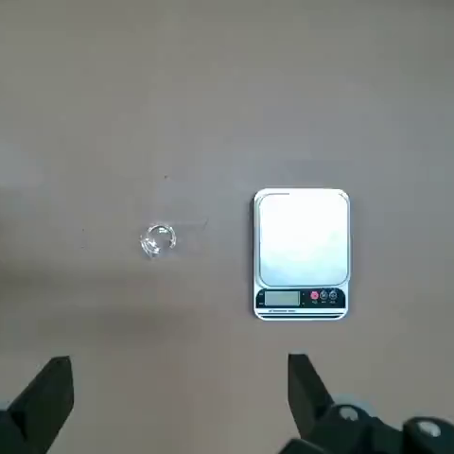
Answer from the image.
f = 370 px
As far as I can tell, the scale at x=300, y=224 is 551mm from the camera.
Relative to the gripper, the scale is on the right.
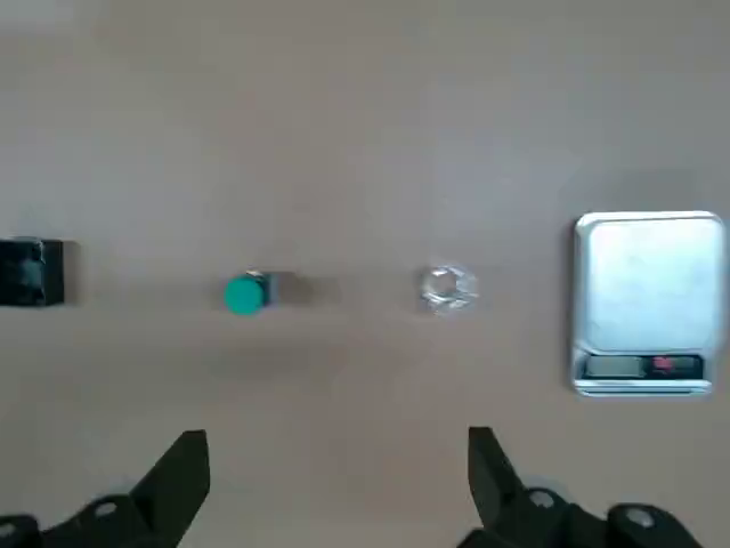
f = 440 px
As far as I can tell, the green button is 440mm from the camera.
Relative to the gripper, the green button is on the left.
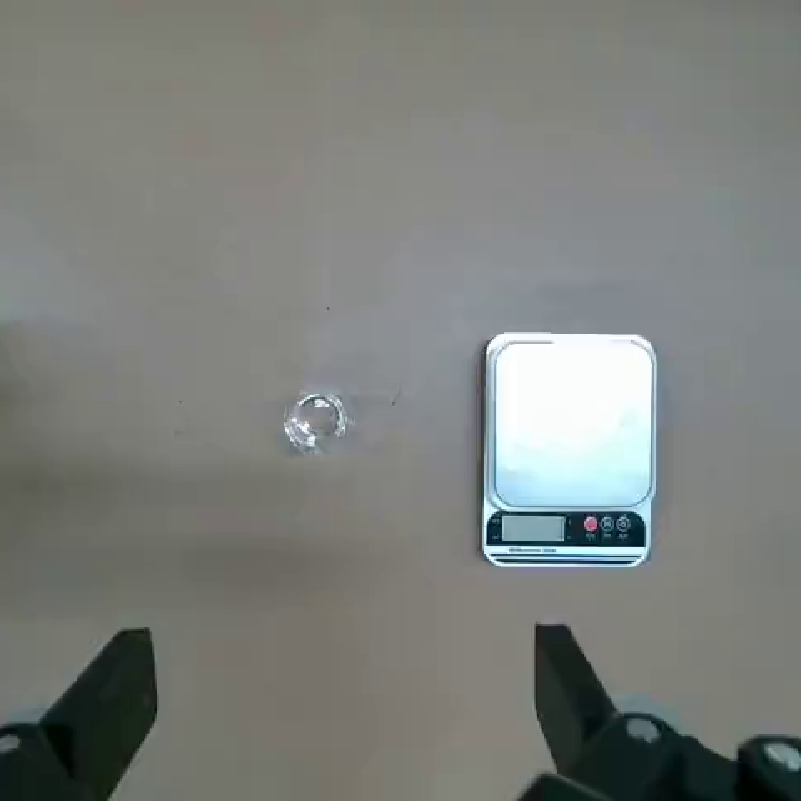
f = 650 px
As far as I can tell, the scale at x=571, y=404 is 546mm from the camera.
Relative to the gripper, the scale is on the right.
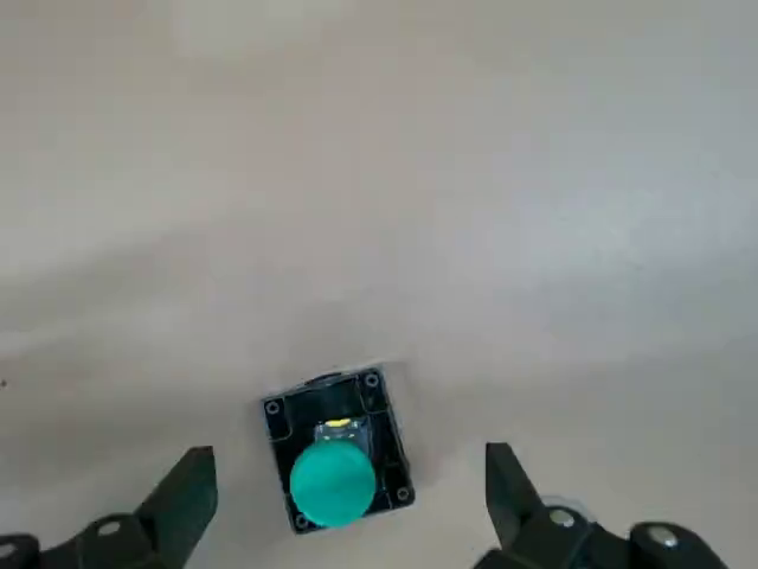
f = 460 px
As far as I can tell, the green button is 220mm from the camera.
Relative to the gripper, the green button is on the left.
